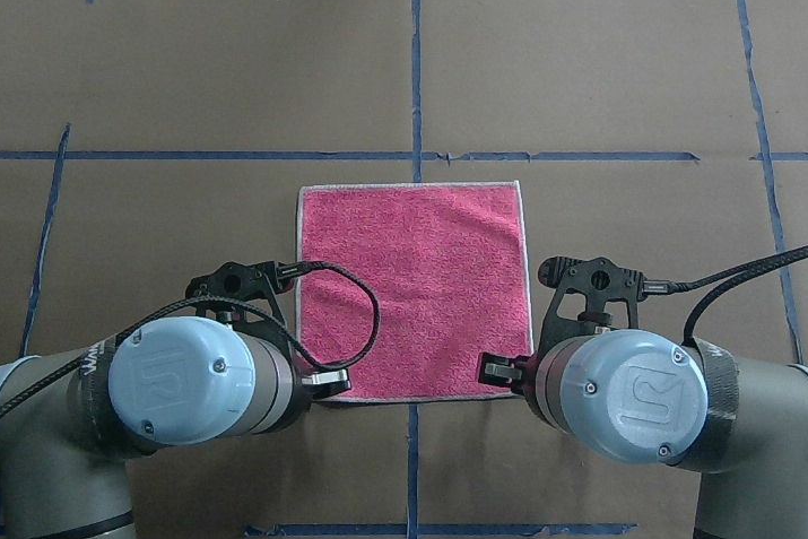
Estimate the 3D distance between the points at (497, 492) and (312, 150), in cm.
42.2
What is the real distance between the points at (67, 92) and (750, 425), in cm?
82.1
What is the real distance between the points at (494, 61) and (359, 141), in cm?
19.0
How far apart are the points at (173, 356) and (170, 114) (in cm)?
52.4
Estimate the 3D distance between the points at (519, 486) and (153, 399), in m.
0.42
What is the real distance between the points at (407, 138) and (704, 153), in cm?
33.9
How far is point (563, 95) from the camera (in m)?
0.93
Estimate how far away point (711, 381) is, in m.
0.47
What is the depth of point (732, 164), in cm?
89.5
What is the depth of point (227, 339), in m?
0.49
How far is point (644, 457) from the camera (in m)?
0.45
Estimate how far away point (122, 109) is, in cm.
91.5
